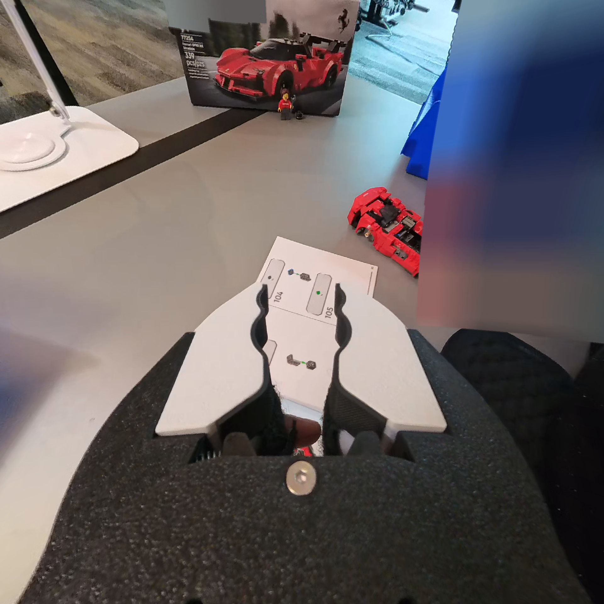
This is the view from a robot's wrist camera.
Find the distance between the partly built red car at column 385, row 225 and the camera. No need to be exact.
Answer: About 32 cm
Tell me the distance from the camera to the minifigure at column 285, row 106. No need to be exact.
Answer: About 43 cm
what is distance of the open instruction booklet at column 304, row 359 to the camera
No need to be exact.
Answer: About 24 cm
